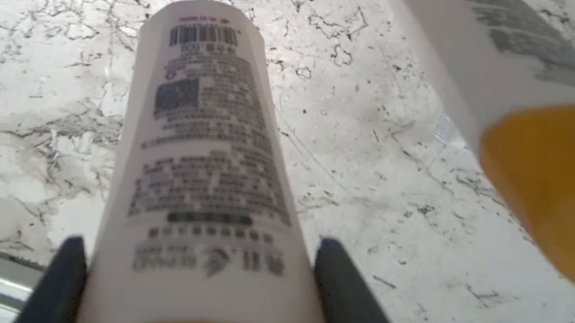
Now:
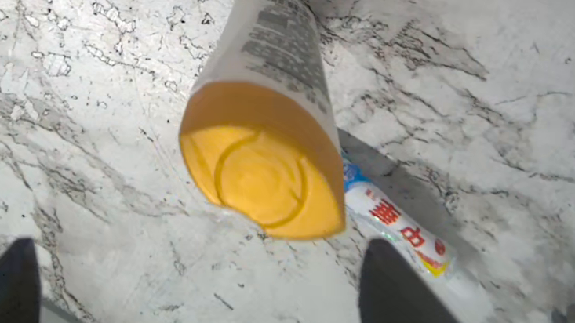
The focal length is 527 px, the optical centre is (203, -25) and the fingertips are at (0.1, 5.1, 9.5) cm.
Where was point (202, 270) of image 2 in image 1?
[358, 256]
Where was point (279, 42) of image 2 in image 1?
[518, 23]
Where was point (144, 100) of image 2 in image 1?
[274, 94]
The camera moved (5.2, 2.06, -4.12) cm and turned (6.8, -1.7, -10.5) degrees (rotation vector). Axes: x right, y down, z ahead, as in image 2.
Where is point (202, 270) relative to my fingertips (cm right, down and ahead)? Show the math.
In image 1: (358, 256)
Lens distortion: small
Corrected for the turn = (358, 256) rotated by (-6.8, 1.7, 10.5) degrees = (323, 373)
Disparity in x = 323 - 202 = 121 px
Pixels from centre = 323 - 203 = 120 px
Depth = (focal length * move right - pixels from centre * move ahead) / disparity = (527 * 5.2 - 120 * (-4.12)) / 121 = (2740.4 - (-494.4)) / 121 = 3234.8 / 121 = 26.7 cm
Right of the camera ~ 0.0 cm
Down from the camera ~ 14.0 cm
From the fingertips = (right, down, depth) - fingertips = (0.0, 14.0, 26.7) - (0.1, 5.1, 9.5) = (-0.1, 8.9, 17.2) cm
Between the fingers? no
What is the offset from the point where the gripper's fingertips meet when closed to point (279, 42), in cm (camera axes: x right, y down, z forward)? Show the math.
In image 1: (518, 23)
Lens distortion: small
Corrected for the turn = (518, 23) rotated by (-6.8, 1.7, 10.5) degrees = (527, 149)
Disparity in x = 527 - 279 = 248 px
Pixels from centre = 527 - 203 = 324 px
Depth = (focal length * move right - pixels from centre * move ahead) / disparity = (527 * 5.2 - 324 * (-4.12)) / 248 = (2740.4 - (-1334.88)) / 248 = 4075.28 / 248 = 16.4 cm
Right of the camera = (x - centre x) * depth / focal length = (279 - 203) * 16.4 / 527 = 2.4 cm
Down from the camera = (y - centre y) * depth / focal length = (42 - (-25)) * 16.4 / 527 = 2.1 cm
From the fingertips = (right, down, depth) - fingertips = (2.4, 2.1, 16.4) - (0.1, 5.1, 9.5) = (2.3, -3.0, 6.9) cm
Between the fingers? no
